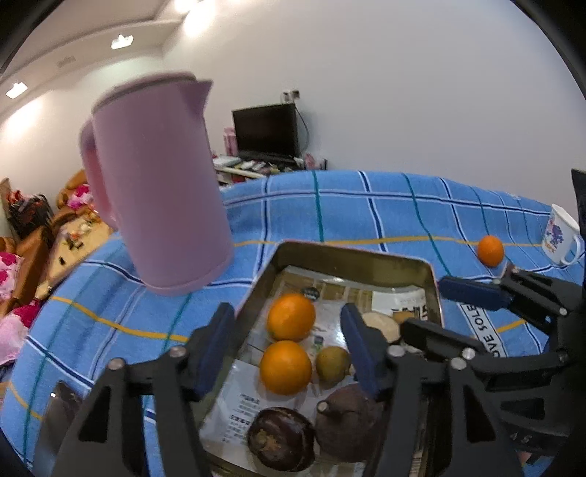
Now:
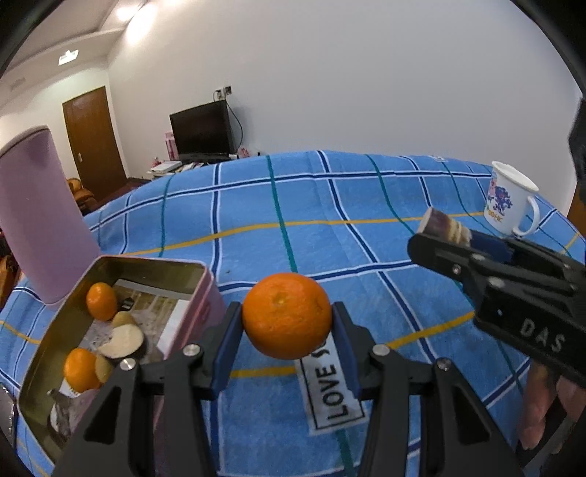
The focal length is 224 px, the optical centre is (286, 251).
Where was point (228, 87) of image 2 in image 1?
[296, 91]
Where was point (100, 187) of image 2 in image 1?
hidden
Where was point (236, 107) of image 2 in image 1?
[304, 112]
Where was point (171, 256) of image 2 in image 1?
hidden
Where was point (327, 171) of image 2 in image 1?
[449, 197]
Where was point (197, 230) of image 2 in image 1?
[361, 232]
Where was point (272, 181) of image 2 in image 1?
[413, 198]
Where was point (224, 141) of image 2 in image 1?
[289, 144]
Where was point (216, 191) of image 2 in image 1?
[370, 198]
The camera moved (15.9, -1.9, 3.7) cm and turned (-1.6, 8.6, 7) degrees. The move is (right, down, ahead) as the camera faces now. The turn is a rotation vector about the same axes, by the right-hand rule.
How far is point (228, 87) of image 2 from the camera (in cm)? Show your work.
In image 1: (296, 91)
Lens distortion: too large to triangulate
Depth by eye ≈ 133.7 cm
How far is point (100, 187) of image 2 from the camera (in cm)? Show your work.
In image 1: hidden, so can't triangulate
Depth by eye ≈ 280.7 cm
